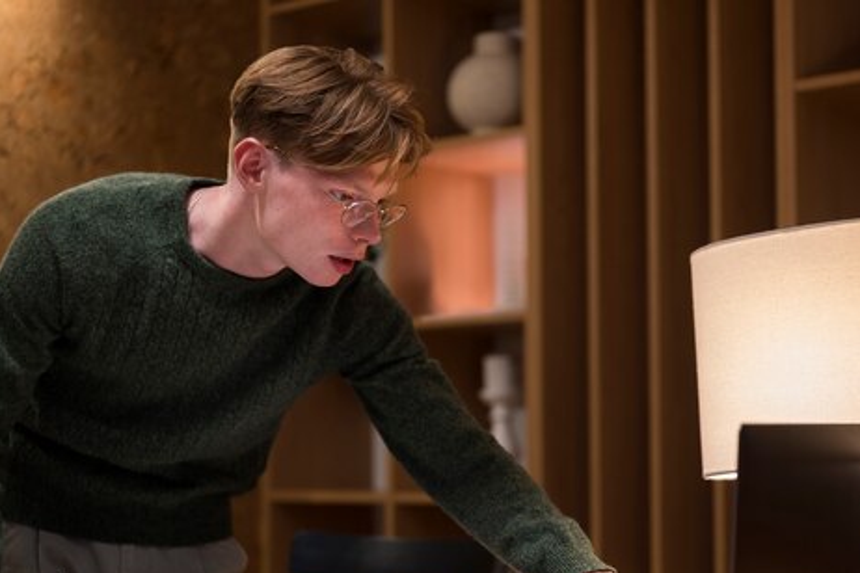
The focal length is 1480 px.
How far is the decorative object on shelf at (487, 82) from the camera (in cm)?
358.0
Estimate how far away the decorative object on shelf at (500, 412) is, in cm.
361.1
